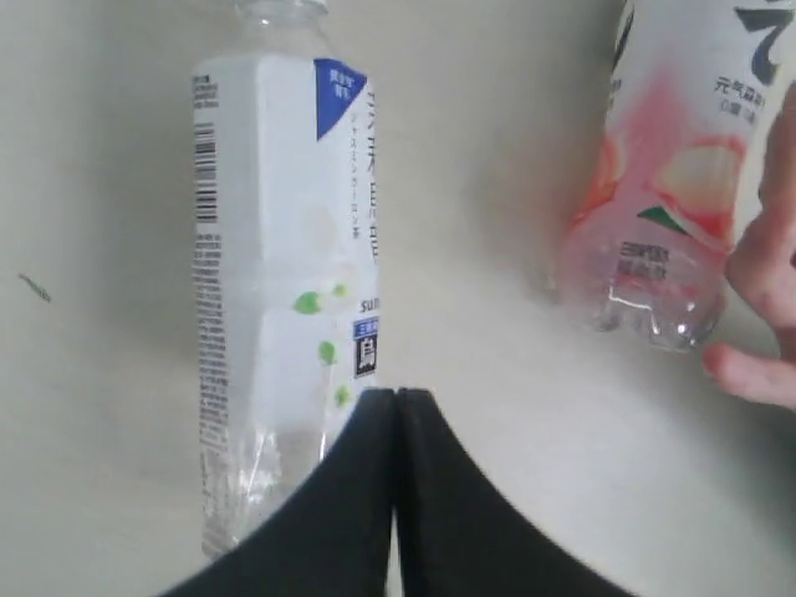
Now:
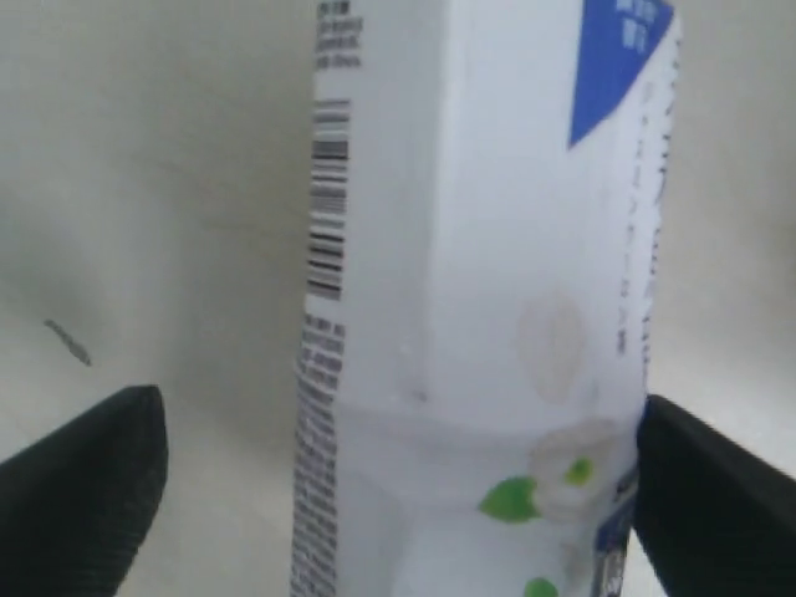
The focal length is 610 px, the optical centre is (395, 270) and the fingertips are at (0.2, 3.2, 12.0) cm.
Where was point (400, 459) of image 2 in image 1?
[253, 288]
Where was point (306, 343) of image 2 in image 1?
[199, 249]
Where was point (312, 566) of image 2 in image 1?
[212, 368]
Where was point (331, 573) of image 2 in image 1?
[223, 365]
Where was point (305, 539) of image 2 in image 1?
[207, 355]
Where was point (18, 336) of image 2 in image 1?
[0, 285]
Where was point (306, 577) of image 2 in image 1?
[209, 376]
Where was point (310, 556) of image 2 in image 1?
[210, 363]
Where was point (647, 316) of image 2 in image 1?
[373, 226]
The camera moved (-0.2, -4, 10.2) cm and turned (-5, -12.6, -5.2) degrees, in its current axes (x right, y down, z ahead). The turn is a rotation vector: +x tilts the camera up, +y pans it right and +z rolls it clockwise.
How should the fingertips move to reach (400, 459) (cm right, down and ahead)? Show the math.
In image 1: (253, 288)
Lens distortion: small
With the camera's turn undone = (253, 288) rotated by (5, 12.6, 5.2) degrees = (391, 228)
Disparity in y = 228 - 459 = -231 px
Pixels from centre = 228 - 270 = -42 px
Depth = (focal length × move down - pixels from centre × move ahead) / disparity = (610 × (-4) - (-42) × 10.2) / (-231) = (-2440 - (-428.4)) / (-231) = -2011.6 / (-231) = 8.7 cm
Right of the camera = (x - centre x) × depth / focal length = (400 - 395) × 8.7 / 610 = 0.1 cm
Down from the camera = (y - centre y) × depth / focal length = (459 - 270) × 8.7 / 610 = 2.7 cm
From the fingertips = (right, down, depth) - fingertips = (0.1, 2.7, 8.7) - (0.2, 3.2, 12.0) = (-0.1, -0.5, -3.3) cm
Is that point where the fingertips would close? maybe
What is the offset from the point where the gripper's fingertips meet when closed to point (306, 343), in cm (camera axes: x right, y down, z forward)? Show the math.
In image 1: (199, 249)
Lens distortion: small
With the camera's turn undone = (199, 249) rotated by (5, 12.6, 5.2) degrees = (343, 186)
Disparity in y = 186 - 343 = -157 px
Pixels from centre = 186 - 270 = -84 px
Depth = (focal length × move down - pixels from centre × move ahead) / disparity = (610 × (-4) - (-84) × 10.2) / (-157) = (-2440 - (-856.8)) / (-157) = -1583.2 / (-157) = 10.1 cm
Right of the camera = (x - centre x) × depth / focal length = (306 - 395) × 10.1 / 610 = -1.5 cm
Down from the camera = (y - centre y) × depth / focal length = (343 - 270) × 10.1 / 610 = 1.2 cm
From the fingertips = (right, down, depth) - fingertips = (-1.5, 1.2, 10.1) - (0.2, 3.2, 12.0) = (-1.7, -2.0, -1.9) cm
Is that point where the fingertips would close? no
